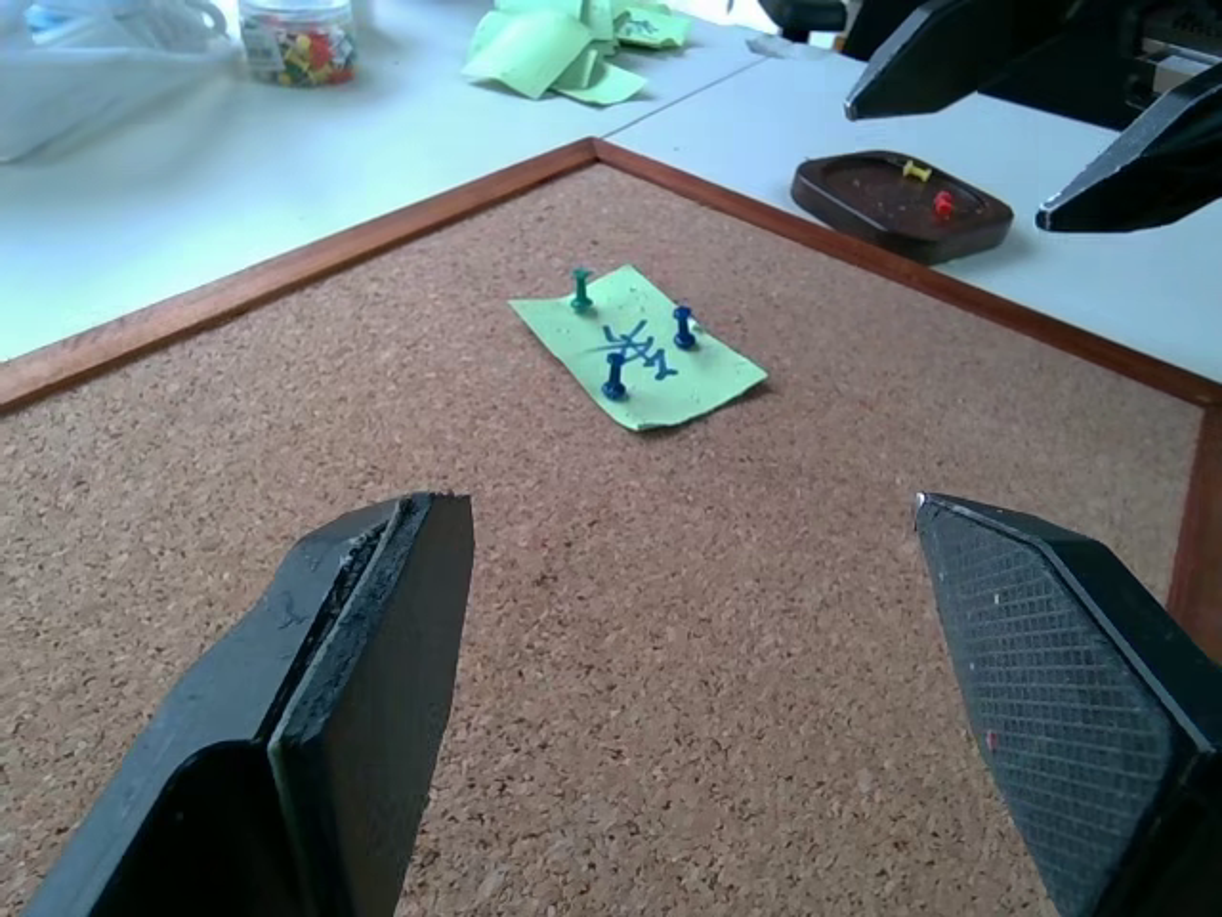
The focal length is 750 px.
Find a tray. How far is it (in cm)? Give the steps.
Pixel: (858, 216)
Opposite edges: (800, 163), (999, 243)
Size in the image = sqrt((999 - 800)**2 + (243 - 163)**2) = 214 px
Physical size ~ 10.1 cm
Distance from the camera = focal length * physical size / size in the image = 750 * 10.1 / 214 = 35.4 cm
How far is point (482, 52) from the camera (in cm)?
44.9
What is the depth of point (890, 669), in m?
0.165
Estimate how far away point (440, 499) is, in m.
0.091
